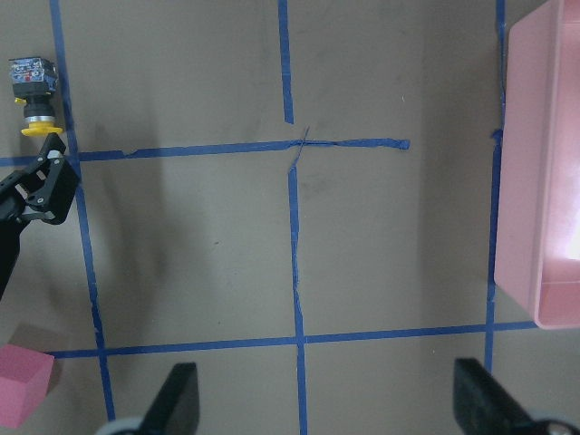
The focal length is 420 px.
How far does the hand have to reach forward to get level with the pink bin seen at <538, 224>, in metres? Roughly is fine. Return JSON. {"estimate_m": 0.25}
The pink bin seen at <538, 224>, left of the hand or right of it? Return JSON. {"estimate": "right"}
